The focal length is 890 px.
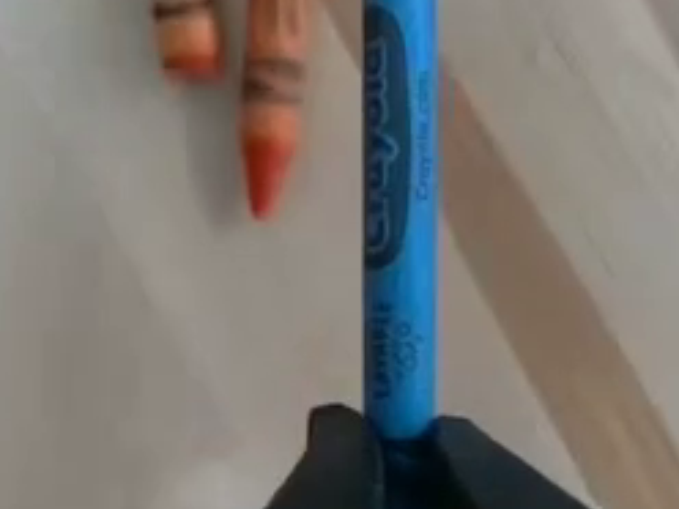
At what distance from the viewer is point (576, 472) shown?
144 millimetres

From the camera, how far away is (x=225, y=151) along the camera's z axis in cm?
13.4

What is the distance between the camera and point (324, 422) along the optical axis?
0.10 meters

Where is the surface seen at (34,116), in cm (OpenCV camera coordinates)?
(-4.5, -2.0, 13.2)

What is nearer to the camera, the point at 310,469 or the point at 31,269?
the point at 310,469

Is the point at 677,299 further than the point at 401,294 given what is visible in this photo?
Yes

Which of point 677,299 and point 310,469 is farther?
point 677,299

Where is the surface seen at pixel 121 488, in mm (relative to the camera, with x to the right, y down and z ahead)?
(-34, 37, 138)

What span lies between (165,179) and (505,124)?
0.172 feet

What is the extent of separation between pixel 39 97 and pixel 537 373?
8.8 cm

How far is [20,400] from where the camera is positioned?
13.5 centimetres

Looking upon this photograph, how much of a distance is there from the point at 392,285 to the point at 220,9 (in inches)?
2.21

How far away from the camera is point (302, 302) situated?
0.451 ft

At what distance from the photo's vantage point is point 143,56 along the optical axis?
0.13 metres

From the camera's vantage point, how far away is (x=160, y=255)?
135 mm

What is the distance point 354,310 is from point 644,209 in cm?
4.9

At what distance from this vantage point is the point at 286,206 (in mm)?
136

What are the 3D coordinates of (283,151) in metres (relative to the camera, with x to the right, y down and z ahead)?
(-0.008, -0.015, 0.129)

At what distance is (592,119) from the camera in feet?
0.46

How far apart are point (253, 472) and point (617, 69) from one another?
8.5 cm

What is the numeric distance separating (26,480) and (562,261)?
9.1 centimetres
